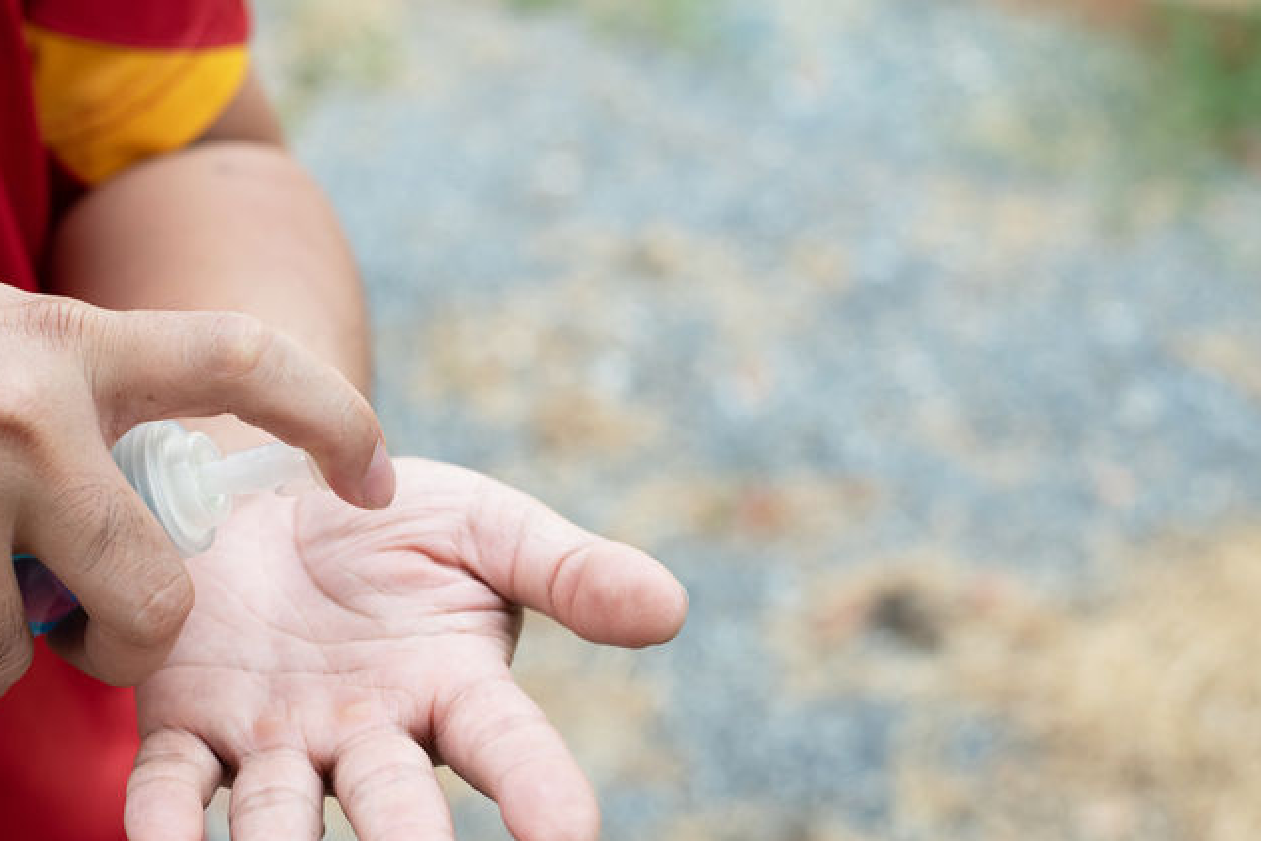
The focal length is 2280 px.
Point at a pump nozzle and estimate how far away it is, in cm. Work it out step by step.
Location: (204, 477)
Opposite edges: (120, 471), (321, 481)
Size in the image = √((321 - 120)² + (481 - 471)²) = 201 px
True size ≈ 5.2 cm
Distance from the camera = focal length × true size / size in the image = 2280 × 5.2 / 201 = 59.0 cm
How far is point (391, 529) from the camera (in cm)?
63.9
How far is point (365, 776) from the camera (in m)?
0.577
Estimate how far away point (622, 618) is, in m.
0.589
